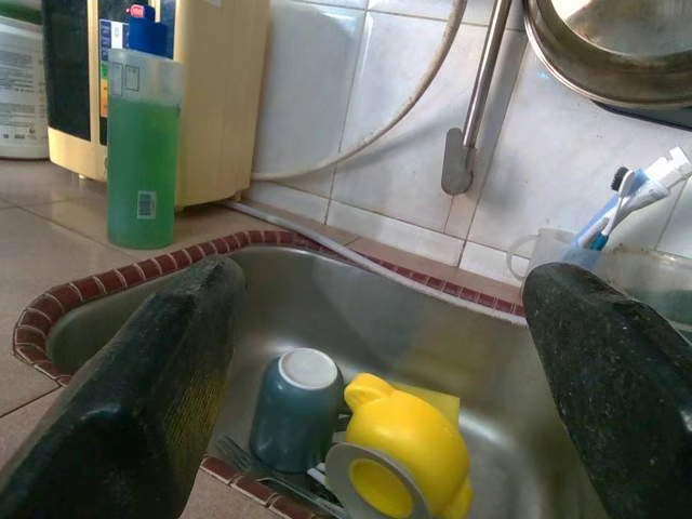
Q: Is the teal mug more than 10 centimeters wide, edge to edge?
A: no
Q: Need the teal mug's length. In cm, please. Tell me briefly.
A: Judging from the image, the teal mug is about 11.2 centimeters long.
